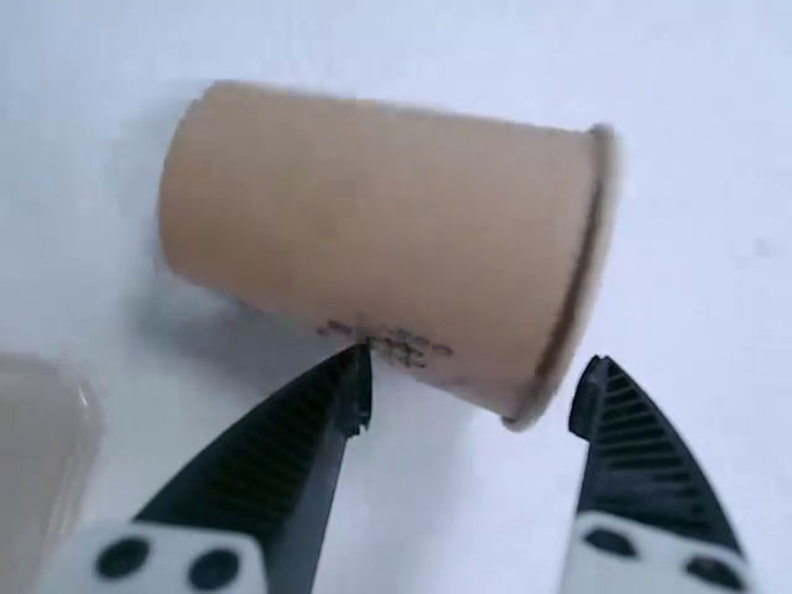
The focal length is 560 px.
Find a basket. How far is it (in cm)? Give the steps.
Position in the image: (37, 434)
Endpoints: (50, 363), (50, 555)
Size in pixels = 555 − 363 = 192 px
Physical size ≈ 5.2 cm
Depth = focal length × physical size / size in pixels = 560 × 5.2 / 192 = 15.2 cm
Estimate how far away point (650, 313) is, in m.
0.183
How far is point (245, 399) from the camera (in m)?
0.165
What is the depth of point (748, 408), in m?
0.181
